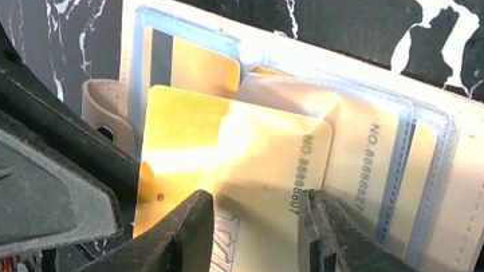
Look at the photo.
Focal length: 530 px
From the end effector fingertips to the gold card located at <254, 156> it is 0.012 meters.
